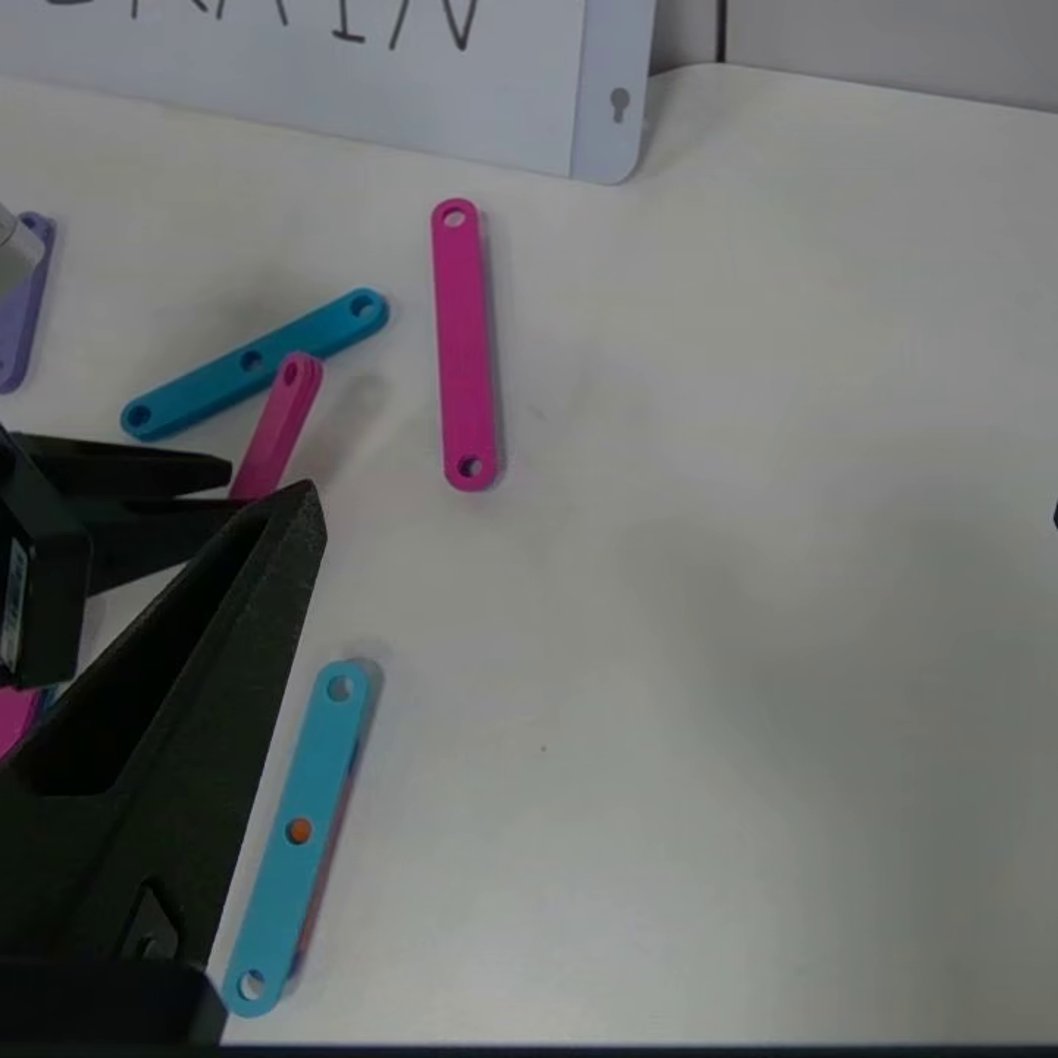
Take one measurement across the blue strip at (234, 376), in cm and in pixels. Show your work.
Physical size ≈ 12.0 cm
Edges: (125, 431), (386, 301)
Size in the image = √((386 − 125)² + (431 − 301)²) = 292 px
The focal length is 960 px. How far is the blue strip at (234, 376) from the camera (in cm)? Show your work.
Distance = focal length × physical size / size in the image = 960 × 12.0 / 292 = 39.5 cm
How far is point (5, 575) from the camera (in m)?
0.276
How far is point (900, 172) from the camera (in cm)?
39.9
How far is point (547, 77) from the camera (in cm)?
39.1
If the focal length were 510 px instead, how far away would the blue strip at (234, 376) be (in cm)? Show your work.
Distance = focal length × physical size / size in the image = 510 × 12.0 / 292 = 21.0 cm
